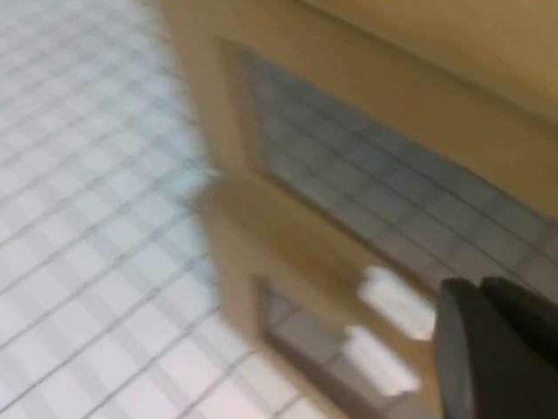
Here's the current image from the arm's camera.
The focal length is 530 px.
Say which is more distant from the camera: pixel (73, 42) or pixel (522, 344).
Pixel (73, 42).
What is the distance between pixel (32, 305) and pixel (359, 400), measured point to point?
298mm.
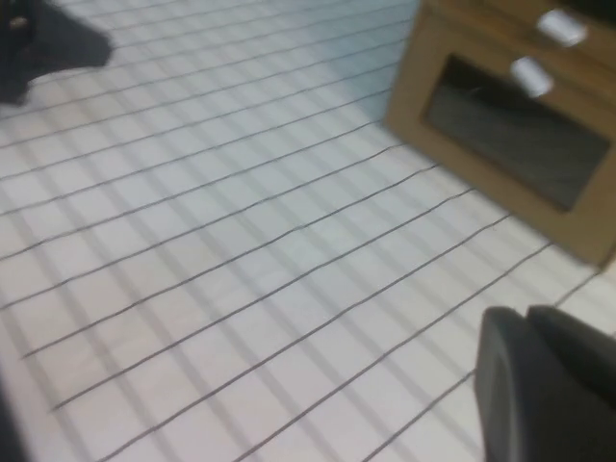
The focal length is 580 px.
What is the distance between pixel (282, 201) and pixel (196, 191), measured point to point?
81mm.
